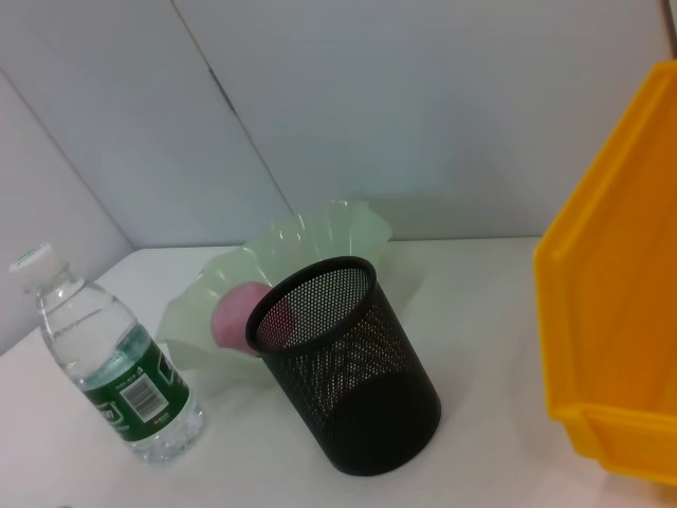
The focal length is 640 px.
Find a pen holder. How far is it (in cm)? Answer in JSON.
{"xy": [353, 381], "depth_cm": 34.4}
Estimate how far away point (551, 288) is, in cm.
26.6
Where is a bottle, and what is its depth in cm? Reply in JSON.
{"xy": [110, 365], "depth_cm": 43.8}
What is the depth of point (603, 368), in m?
0.287
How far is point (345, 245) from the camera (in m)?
0.576
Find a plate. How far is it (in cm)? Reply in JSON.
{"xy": [317, 238], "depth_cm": 60.1}
